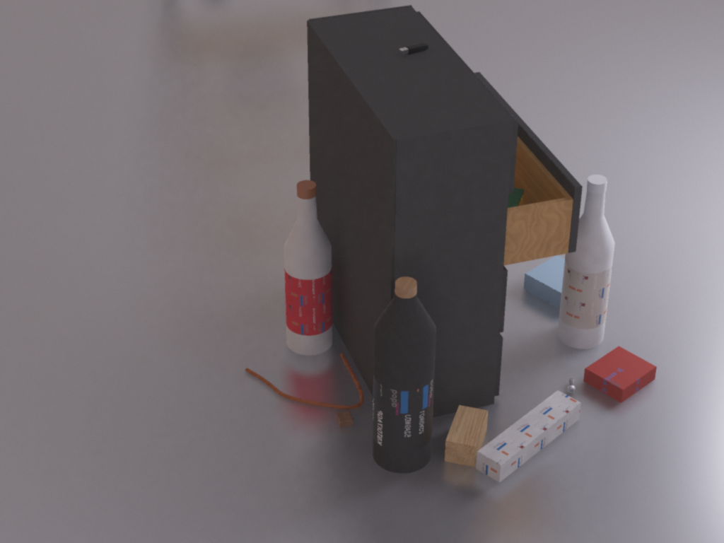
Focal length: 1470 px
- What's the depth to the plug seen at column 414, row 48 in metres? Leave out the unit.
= 2.18
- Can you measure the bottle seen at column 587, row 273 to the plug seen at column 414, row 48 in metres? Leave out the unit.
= 0.46
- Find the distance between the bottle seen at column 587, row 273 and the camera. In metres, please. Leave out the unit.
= 2.33
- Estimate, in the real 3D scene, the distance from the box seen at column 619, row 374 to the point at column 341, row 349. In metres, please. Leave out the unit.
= 0.45
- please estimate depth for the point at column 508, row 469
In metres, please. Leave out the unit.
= 2.15
